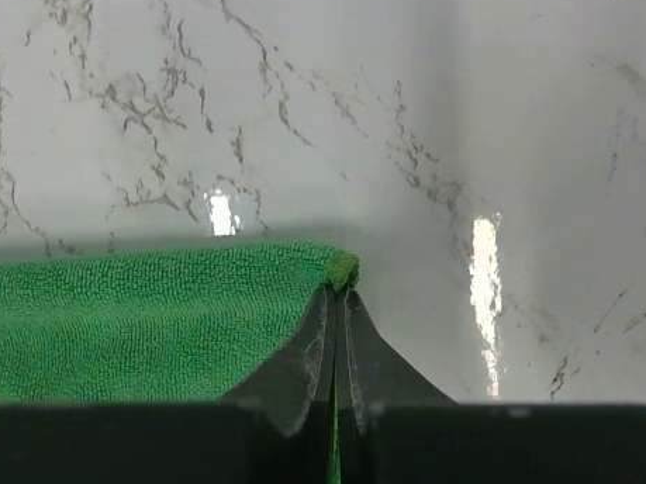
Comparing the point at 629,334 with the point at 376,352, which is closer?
the point at 376,352

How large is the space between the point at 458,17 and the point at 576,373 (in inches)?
4.09

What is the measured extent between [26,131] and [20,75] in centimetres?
1.6

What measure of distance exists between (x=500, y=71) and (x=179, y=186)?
0.310 feet

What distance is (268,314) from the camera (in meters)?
0.16

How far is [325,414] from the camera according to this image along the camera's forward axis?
0.245 ft

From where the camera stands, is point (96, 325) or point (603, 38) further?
point (96, 325)

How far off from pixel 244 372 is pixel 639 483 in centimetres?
14.4

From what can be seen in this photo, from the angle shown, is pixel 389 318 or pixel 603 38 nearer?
pixel 603 38

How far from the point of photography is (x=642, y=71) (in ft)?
0.44

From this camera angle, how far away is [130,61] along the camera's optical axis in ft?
0.51

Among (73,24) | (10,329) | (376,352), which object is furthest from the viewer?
(10,329)

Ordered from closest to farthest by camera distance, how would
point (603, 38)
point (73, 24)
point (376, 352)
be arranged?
point (376, 352)
point (603, 38)
point (73, 24)

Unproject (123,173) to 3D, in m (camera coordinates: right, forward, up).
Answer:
(-0.058, 0.163, 0.020)

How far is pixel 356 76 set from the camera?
0.479 feet

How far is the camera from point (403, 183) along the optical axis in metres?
0.15

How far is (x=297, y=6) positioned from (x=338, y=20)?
1.2 cm

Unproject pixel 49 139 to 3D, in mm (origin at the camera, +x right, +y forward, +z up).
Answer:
(-80, 164, 30)

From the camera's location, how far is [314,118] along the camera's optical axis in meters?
0.15

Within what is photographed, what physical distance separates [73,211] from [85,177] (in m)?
0.01

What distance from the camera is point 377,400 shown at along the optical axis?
7.9cm

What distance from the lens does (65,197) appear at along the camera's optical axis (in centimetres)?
16.7

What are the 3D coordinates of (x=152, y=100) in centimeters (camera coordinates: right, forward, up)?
(-4.8, 15.6, 4.0)
